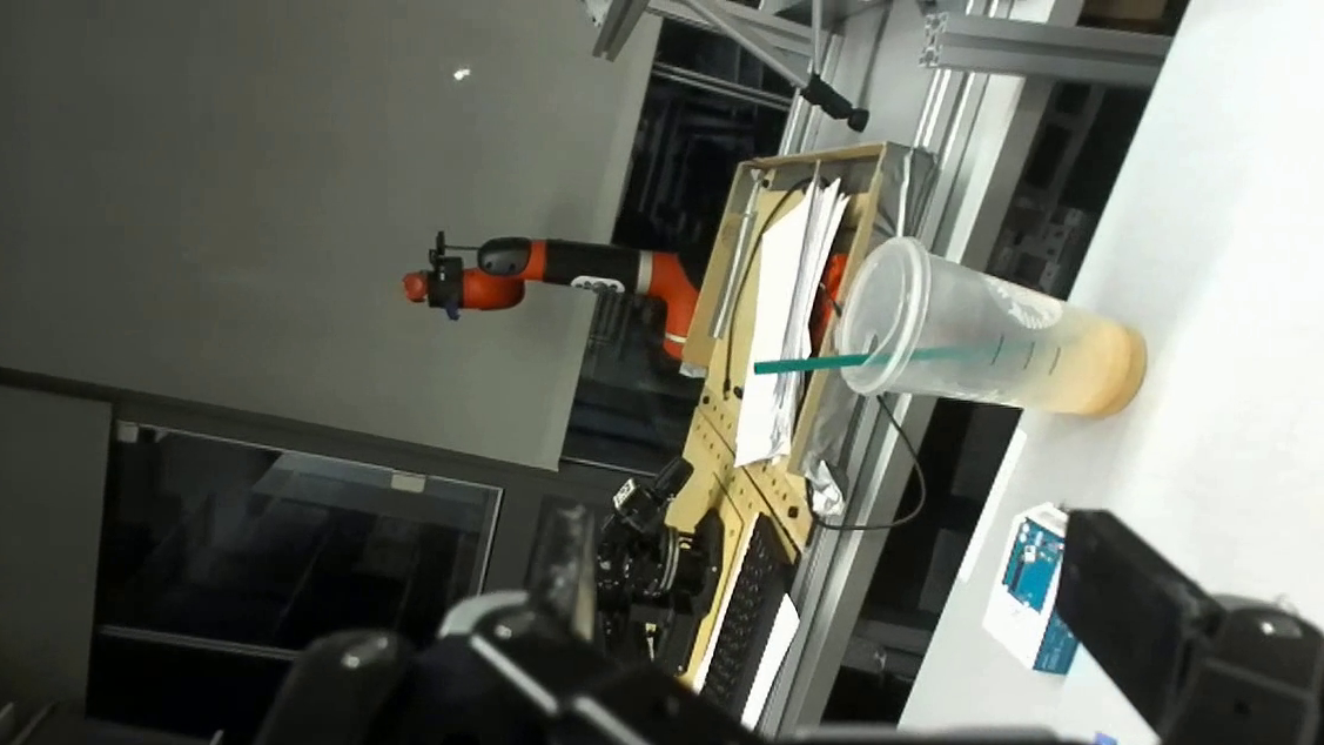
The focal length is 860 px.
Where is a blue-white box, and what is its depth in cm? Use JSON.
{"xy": [1033, 589], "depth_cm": 57.1}
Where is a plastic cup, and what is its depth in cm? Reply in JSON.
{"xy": [990, 341], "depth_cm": 51.9}
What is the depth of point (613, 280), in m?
1.716
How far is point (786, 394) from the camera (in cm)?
96.2
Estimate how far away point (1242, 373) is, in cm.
47.0
